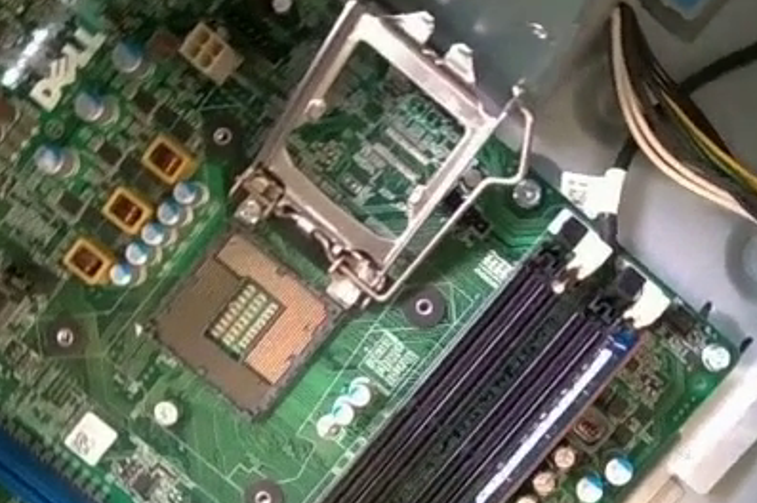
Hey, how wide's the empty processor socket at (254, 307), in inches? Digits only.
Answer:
1.6
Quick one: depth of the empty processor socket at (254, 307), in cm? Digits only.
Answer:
21.8
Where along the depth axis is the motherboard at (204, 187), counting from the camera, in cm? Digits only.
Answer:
21.4
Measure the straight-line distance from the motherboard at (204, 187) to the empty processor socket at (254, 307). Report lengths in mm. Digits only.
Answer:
37
